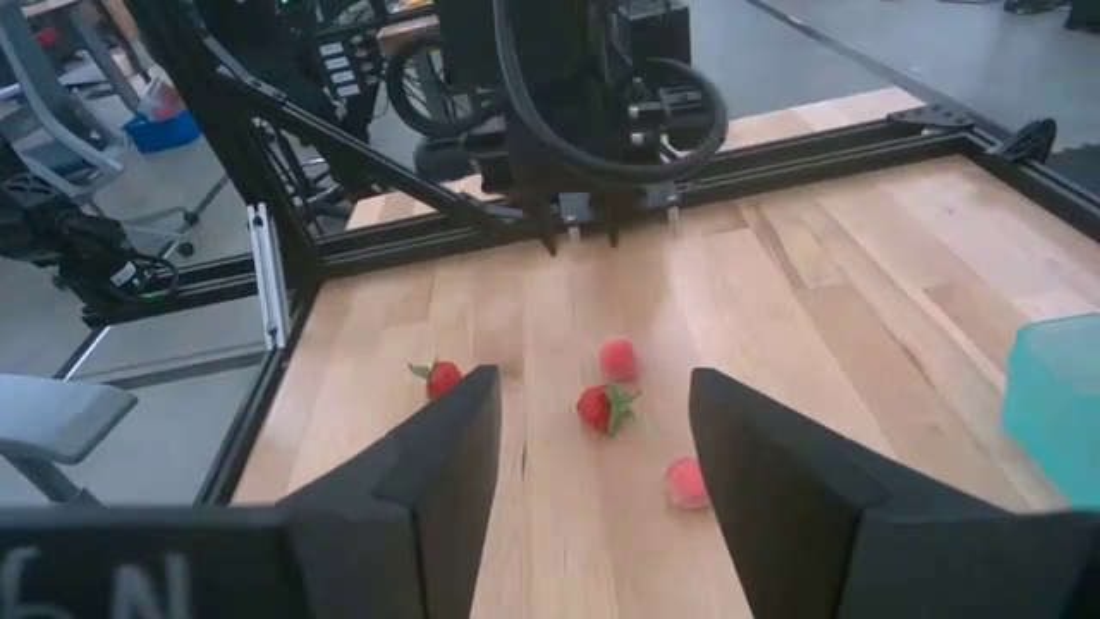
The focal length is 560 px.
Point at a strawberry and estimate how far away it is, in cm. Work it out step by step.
Position in the image: (605, 401)
Opposite edges: (579, 396), (628, 417)
Size in the image = sqrt((628 - 579)^2 + (417 - 396)^2) = 53 px
Actual size ≈ 4.0 cm
Depth = focal length * actual size / size in the image = 560 * 4.0 / 53 = 42.3 cm
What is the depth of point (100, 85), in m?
3.77
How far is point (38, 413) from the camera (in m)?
0.53
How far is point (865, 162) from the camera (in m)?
0.59
